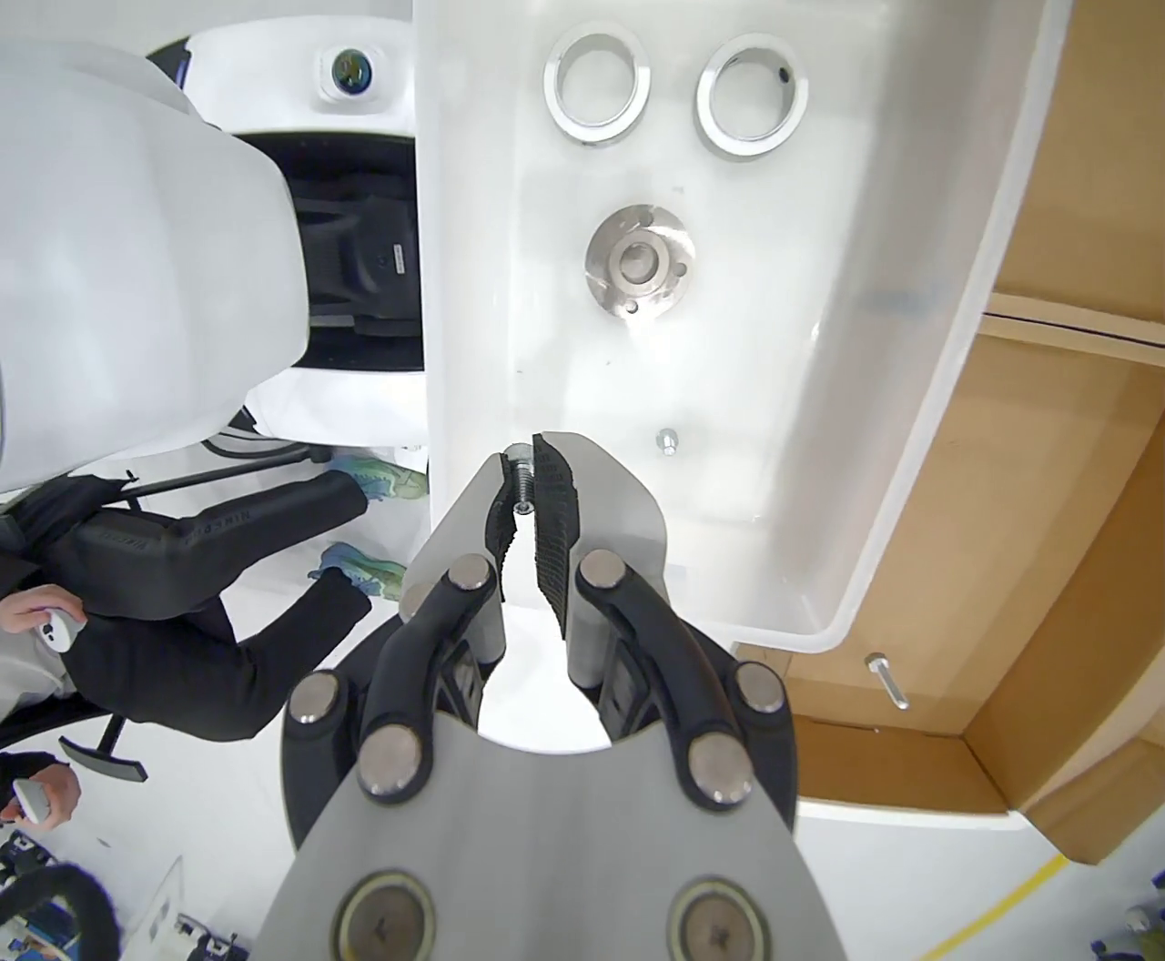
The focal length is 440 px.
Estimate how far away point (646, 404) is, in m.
0.261
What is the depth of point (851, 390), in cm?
20.2
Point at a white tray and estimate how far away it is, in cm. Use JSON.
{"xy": [793, 363], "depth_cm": 23.6}
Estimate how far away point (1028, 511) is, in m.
0.249
